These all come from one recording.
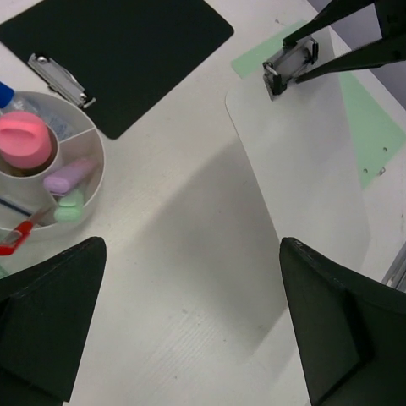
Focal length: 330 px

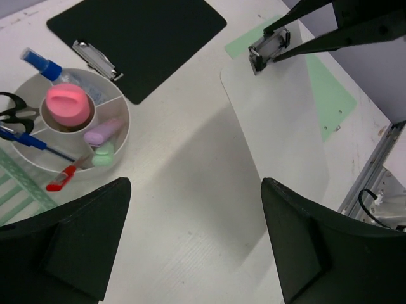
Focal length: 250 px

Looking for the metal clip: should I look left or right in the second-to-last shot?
left
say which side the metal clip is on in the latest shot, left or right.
left
